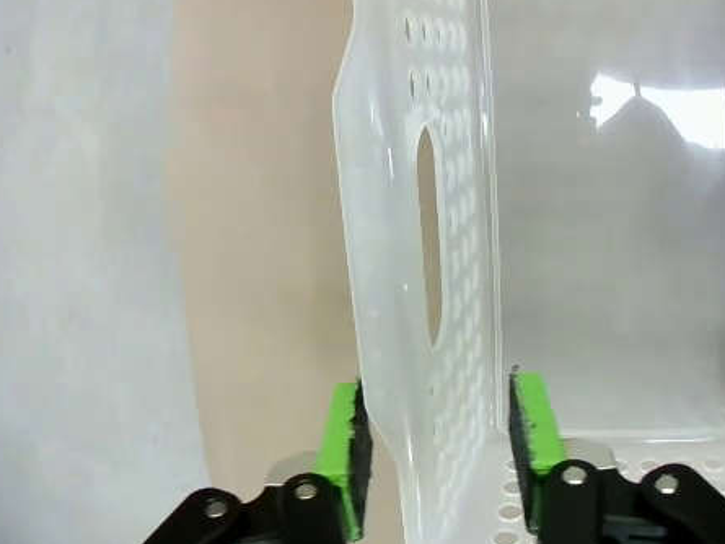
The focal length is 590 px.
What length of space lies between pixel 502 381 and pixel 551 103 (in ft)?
0.324

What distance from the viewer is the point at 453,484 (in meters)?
0.170

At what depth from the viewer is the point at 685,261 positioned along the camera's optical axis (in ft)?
0.554

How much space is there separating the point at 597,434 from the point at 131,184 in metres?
0.807

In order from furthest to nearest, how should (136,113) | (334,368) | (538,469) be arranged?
(136,113), (334,368), (538,469)

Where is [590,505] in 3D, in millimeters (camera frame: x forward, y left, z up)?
(91, -38, -41)

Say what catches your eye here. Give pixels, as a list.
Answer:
- basket [388,243]

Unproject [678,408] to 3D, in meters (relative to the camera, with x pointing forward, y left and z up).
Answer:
(0.187, -0.111, -0.050)

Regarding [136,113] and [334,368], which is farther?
[136,113]

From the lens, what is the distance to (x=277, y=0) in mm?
182

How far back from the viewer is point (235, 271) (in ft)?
0.739

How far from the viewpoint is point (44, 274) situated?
97.9 centimetres

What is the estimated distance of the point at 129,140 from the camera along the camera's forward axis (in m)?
0.826

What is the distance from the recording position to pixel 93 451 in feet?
3.583

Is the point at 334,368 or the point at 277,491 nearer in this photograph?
the point at 277,491

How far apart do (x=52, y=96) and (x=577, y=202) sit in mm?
935

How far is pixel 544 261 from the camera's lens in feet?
0.606

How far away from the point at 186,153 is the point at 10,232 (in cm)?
97.1
